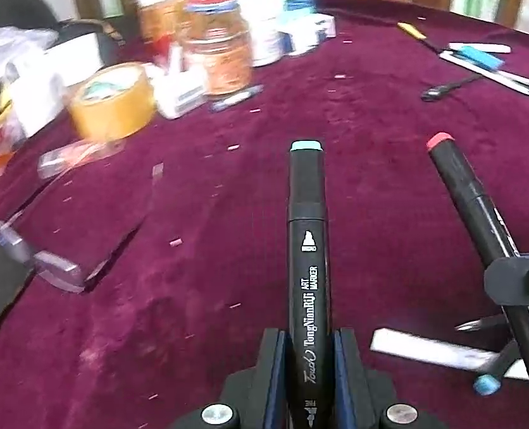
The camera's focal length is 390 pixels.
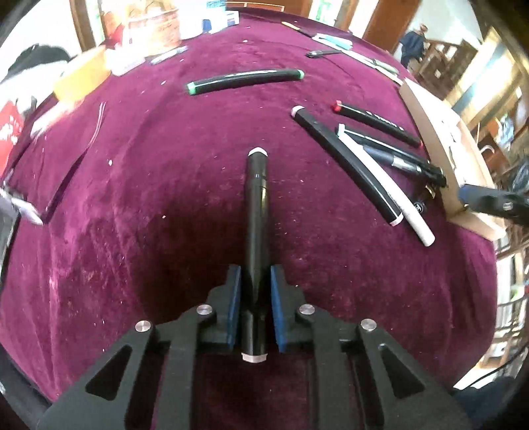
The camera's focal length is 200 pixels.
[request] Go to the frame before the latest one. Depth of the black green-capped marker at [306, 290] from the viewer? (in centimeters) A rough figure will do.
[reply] about 12 cm
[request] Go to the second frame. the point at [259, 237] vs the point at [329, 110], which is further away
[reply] the point at [329, 110]
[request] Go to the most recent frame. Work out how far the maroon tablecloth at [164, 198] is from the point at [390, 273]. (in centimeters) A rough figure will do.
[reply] about 19 cm
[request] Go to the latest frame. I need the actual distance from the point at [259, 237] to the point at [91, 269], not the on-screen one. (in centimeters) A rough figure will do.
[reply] about 13 cm
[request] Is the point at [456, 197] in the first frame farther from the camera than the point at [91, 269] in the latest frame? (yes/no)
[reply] yes
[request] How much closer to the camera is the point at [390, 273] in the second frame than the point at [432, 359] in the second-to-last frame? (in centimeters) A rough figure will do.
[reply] 9 cm
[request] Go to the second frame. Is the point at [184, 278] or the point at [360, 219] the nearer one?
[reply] the point at [184, 278]
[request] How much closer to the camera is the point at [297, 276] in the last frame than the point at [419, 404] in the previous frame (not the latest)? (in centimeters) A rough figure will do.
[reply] 9 cm
